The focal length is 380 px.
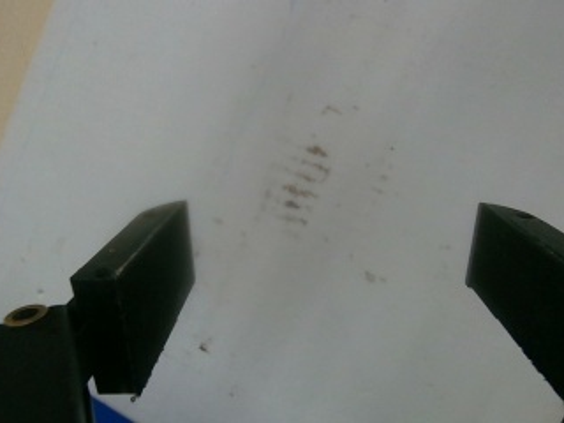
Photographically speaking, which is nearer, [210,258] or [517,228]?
[517,228]

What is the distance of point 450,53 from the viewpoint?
277 mm

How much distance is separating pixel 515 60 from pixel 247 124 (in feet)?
0.663

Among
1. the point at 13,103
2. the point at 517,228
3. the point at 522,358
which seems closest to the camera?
the point at 517,228

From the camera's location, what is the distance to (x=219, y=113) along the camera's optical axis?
308 mm

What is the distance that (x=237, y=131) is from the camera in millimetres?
305

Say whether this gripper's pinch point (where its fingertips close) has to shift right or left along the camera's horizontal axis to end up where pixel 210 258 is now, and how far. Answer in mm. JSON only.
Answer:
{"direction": "left", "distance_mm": 70}

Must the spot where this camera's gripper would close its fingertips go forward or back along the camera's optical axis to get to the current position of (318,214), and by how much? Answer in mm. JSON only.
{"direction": "forward", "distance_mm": 180}

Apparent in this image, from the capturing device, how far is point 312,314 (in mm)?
293

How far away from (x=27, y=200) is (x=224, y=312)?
0.202 m

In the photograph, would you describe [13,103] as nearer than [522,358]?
No

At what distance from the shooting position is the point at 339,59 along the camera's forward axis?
29.2cm

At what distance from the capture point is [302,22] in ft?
0.974

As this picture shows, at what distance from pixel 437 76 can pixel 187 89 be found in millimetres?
195

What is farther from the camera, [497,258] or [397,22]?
[397,22]

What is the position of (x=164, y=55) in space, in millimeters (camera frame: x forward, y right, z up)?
(317, -97, 129)

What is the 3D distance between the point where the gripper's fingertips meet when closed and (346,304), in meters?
0.189

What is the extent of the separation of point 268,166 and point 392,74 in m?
0.116

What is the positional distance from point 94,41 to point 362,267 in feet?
0.958

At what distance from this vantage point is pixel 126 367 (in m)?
0.073

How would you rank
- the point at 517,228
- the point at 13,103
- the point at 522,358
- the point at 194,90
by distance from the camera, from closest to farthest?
1. the point at 517,228
2. the point at 522,358
3. the point at 194,90
4. the point at 13,103

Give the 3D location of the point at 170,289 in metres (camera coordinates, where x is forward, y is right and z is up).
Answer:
(0.090, -0.026, -0.018)

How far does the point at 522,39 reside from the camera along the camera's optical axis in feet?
0.879

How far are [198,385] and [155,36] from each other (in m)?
0.288

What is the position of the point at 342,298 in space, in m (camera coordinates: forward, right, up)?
(0.289, 0.046, -0.066)

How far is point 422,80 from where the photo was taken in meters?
0.280

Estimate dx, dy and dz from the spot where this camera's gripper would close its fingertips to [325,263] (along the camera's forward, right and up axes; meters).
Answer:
(0.178, 0.020, -0.032)
